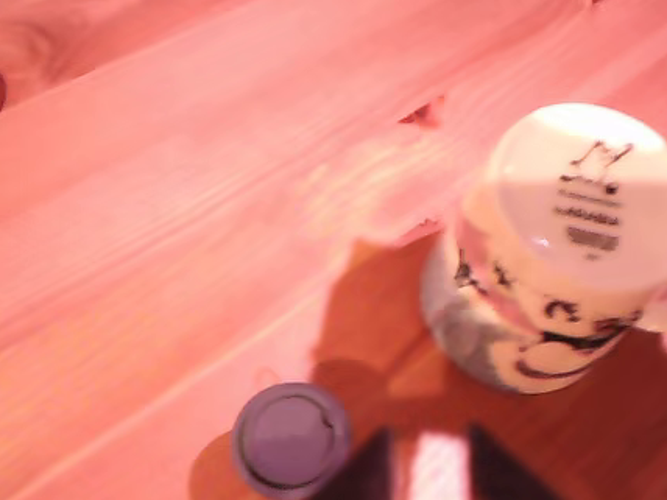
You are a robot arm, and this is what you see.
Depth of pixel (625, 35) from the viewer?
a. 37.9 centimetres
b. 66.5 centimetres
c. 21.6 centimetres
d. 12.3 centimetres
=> a.
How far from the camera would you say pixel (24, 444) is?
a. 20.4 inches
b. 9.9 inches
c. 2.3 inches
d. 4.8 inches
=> b.
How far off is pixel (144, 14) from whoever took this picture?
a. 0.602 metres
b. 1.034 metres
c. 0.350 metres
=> c.
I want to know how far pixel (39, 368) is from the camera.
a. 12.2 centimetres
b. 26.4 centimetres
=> b.
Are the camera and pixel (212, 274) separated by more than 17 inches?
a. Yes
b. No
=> b.
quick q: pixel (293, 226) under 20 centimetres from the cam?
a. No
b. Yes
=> a.
